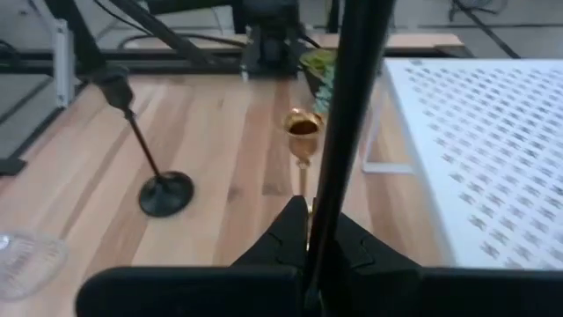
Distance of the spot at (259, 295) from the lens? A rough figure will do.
4 cm
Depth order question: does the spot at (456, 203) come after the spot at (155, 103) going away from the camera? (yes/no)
no
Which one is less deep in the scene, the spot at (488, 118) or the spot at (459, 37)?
the spot at (488, 118)
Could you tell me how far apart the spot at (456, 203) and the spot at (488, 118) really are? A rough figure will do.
9 cm
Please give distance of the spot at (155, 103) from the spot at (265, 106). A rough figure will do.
19 cm
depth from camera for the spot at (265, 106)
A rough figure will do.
48 cm
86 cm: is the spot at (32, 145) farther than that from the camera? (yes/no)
no
